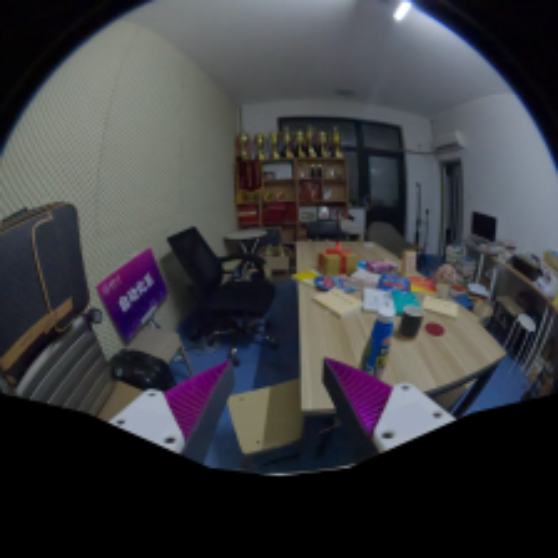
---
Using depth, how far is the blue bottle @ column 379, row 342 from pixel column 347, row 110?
4.12 metres
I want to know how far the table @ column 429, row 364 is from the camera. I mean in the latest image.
0.52 metres
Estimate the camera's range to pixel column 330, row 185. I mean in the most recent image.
3.43 metres
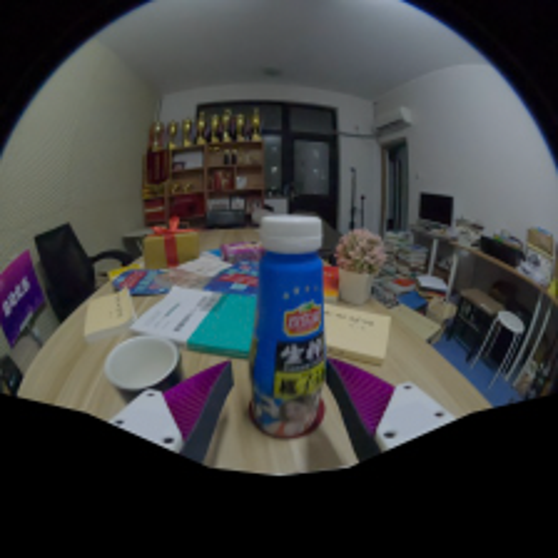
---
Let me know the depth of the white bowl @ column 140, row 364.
0.17 metres
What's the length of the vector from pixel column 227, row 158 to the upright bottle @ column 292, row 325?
3.28 metres
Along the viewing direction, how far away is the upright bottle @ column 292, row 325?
0.13 metres
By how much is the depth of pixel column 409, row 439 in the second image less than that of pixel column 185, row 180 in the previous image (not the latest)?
1.83 metres
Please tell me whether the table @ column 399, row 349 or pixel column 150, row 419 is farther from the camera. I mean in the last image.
the table @ column 399, row 349
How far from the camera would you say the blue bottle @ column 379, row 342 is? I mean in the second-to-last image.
0.45 metres
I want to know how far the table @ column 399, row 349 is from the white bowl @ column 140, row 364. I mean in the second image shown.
0.38 metres
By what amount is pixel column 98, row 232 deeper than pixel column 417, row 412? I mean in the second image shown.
1.57 metres
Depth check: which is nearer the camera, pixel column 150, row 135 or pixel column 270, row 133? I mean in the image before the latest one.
pixel column 150, row 135
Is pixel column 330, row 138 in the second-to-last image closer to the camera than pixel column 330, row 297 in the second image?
no
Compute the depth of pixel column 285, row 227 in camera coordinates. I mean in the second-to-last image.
3.72 metres
